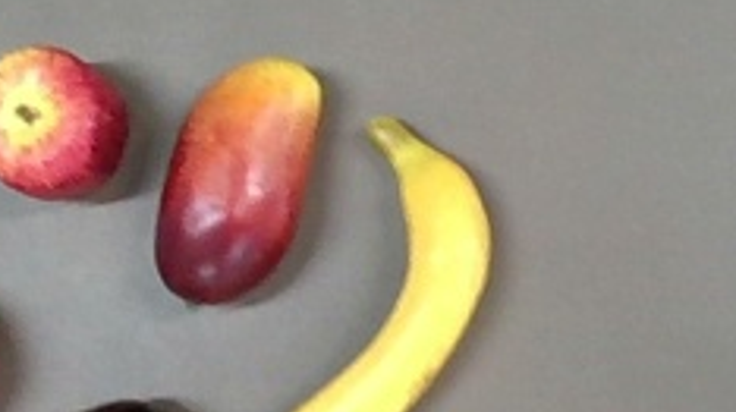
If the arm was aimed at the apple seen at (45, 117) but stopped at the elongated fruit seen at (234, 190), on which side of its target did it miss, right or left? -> right
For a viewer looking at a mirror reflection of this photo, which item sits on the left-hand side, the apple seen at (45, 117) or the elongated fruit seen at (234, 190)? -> the elongated fruit
